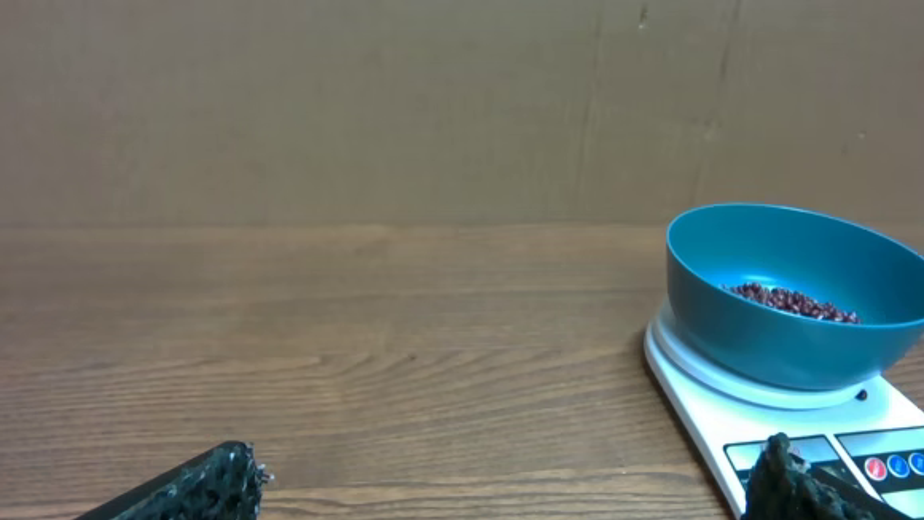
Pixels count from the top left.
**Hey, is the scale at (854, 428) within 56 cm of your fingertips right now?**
Yep

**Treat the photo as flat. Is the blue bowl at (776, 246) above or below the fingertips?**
Above

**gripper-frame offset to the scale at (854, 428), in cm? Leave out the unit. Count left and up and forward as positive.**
(-20.9, -14.2, 17.3)

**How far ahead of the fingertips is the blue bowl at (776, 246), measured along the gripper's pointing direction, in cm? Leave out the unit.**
31.0

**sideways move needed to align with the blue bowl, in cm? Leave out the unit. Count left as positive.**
-20.9

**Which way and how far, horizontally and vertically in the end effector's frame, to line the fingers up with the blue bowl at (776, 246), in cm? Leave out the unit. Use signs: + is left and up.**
(-20.9, -7.8)

